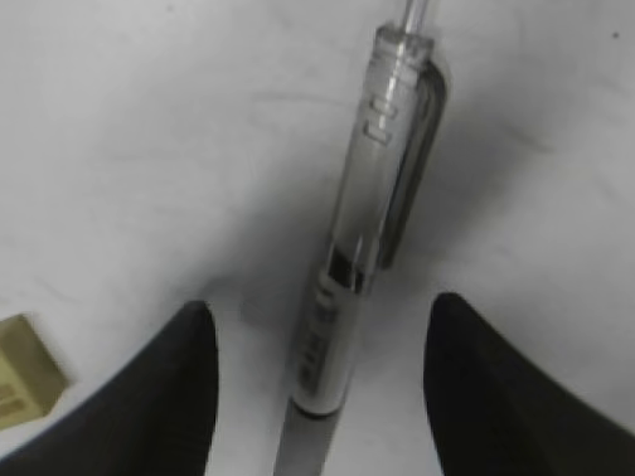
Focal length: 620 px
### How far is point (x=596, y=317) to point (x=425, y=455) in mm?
The distance is about 53 mm.

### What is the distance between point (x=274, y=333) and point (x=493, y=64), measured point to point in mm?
They're about 74 mm apart.

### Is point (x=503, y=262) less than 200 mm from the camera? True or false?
True

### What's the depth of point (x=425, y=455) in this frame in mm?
Its depth is about 155 mm.

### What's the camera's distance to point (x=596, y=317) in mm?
Roughly 137 mm.

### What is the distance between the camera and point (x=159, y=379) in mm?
I'd estimate 89 mm.

